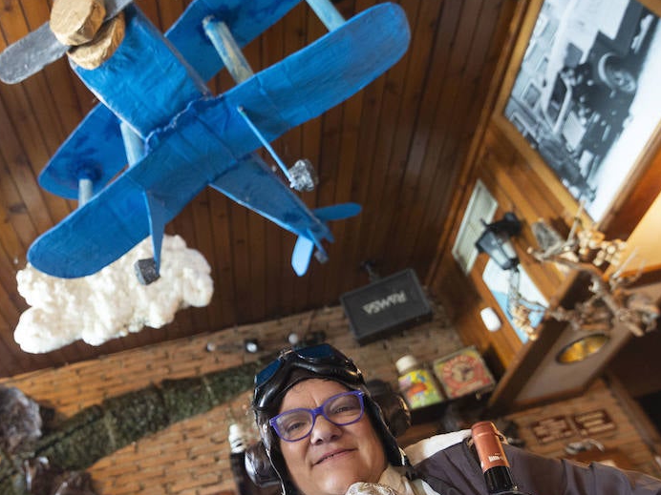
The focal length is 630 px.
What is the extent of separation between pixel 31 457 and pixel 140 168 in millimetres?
3229

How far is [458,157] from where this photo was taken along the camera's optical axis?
465 cm

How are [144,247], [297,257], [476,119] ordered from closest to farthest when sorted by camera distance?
1. [297,257]
2. [144,247]
3. [476,119]

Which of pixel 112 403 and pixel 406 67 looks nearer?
pixel 406 67

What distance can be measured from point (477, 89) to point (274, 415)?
3.35 metres

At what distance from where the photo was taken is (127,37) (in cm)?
206

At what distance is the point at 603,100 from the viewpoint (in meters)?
3.46

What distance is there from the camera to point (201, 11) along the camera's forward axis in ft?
8.37

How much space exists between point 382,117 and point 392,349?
2.06m

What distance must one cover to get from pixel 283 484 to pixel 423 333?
426 cm

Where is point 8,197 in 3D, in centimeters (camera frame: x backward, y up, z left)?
(-362, 31, 196)

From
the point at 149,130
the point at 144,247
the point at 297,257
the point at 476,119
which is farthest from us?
the point at 476,119

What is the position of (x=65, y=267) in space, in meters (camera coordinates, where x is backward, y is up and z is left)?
(-2.45, -0.08, 1.09)

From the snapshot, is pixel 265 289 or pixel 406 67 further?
pixel 265 289

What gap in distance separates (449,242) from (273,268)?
1433 millimetres

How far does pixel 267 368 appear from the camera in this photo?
1338mm

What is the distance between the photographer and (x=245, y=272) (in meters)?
4.88

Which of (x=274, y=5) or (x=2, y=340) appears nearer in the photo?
(x=274, y=5)

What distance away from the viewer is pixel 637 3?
314 cm

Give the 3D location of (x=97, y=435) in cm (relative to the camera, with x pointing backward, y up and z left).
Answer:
(-458, -147, 181)

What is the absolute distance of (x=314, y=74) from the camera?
233 centimetres

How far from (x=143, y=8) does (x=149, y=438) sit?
3098mm

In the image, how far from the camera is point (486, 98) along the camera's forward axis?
4.29 metres
